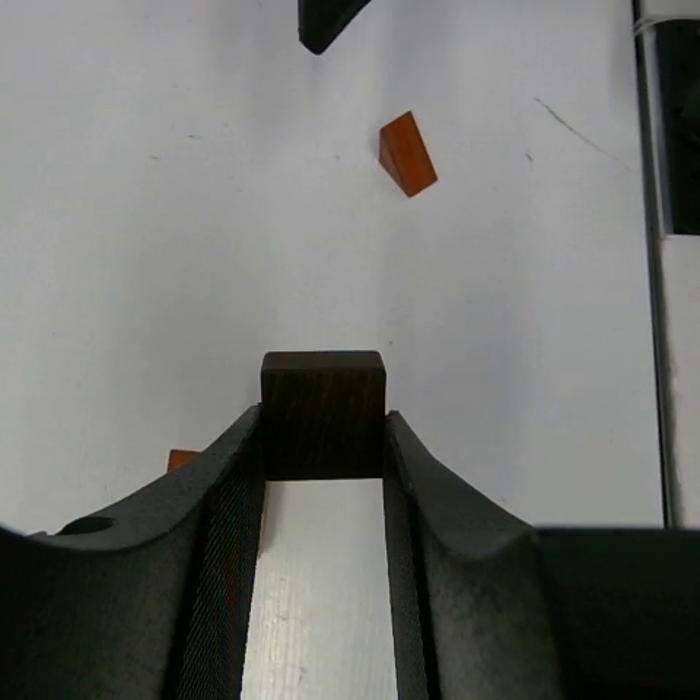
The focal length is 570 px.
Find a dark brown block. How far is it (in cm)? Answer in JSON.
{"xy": [323, 416], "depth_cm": 14.2}
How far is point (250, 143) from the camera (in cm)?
47.4
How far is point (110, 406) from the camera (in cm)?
42.2
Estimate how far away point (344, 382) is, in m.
0.14
